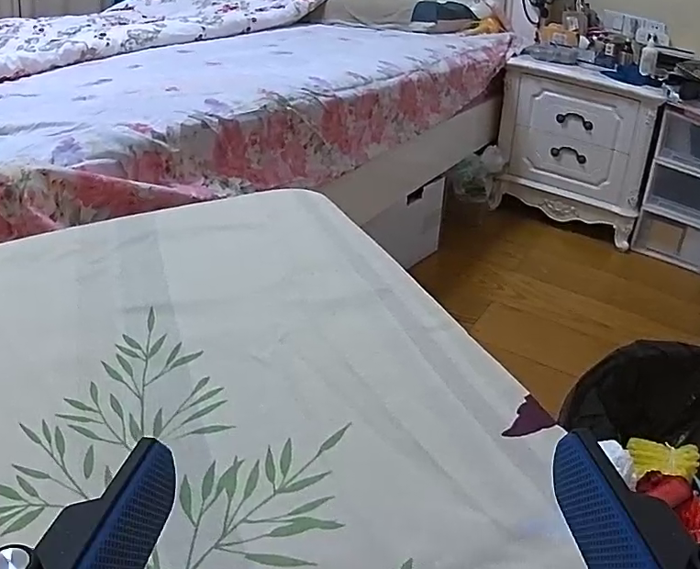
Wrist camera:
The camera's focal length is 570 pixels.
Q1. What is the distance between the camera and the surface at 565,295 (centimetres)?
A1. 151.9 cm

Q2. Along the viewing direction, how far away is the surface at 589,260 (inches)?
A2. 66.6 in

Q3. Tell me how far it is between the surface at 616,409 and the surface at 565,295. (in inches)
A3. 46.7 in

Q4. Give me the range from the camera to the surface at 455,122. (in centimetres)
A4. 154.0 cm

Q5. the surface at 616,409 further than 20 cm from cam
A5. yes

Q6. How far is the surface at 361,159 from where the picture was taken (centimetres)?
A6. 117.6 cm

